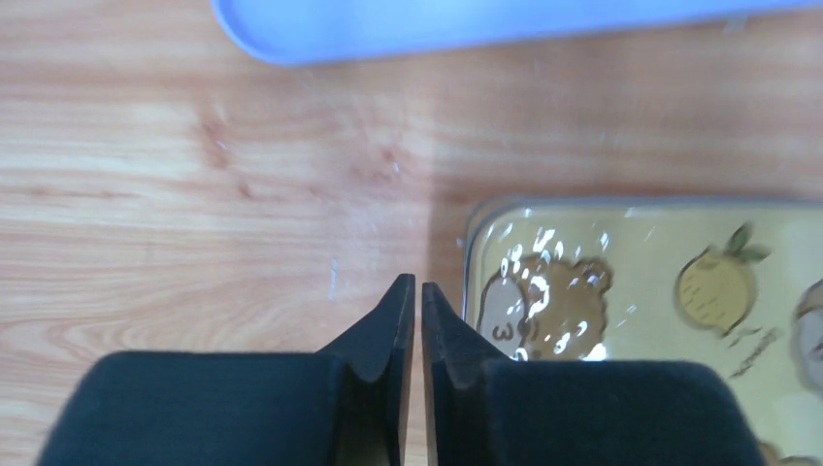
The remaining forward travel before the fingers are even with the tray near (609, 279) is 1 centimeter.
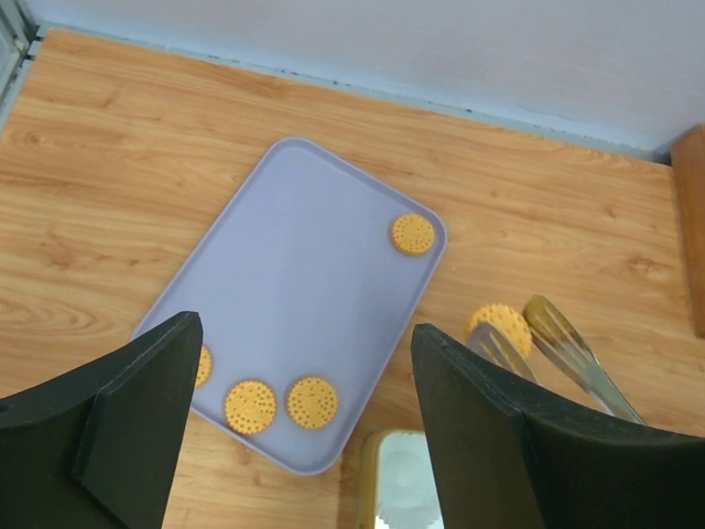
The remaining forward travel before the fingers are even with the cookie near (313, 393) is 12 centimeters.
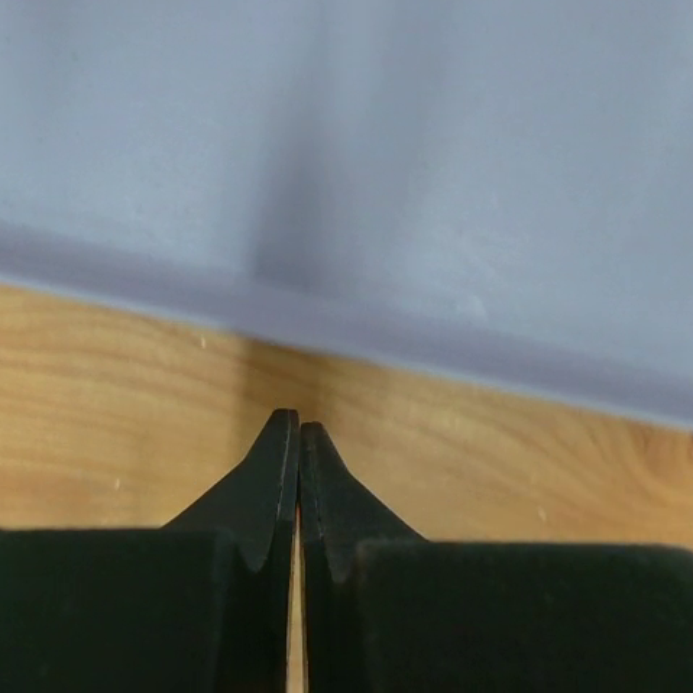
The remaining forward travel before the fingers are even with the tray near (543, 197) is 3 centimeters.
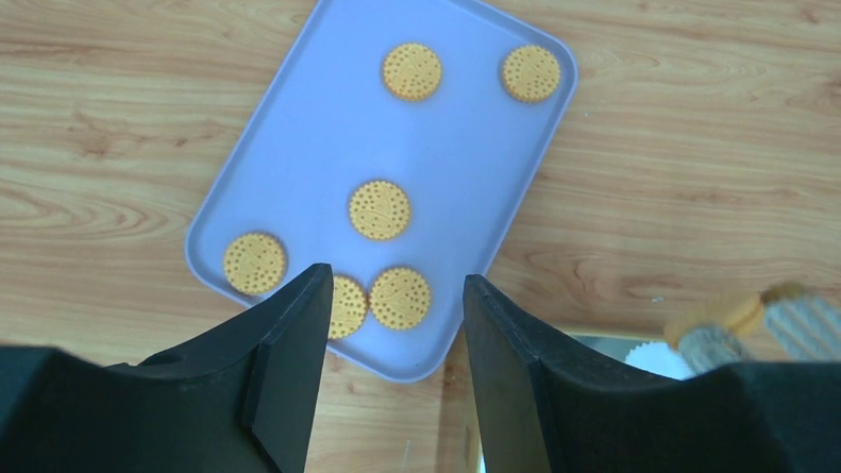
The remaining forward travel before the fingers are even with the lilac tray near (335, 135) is 21 centimeters.
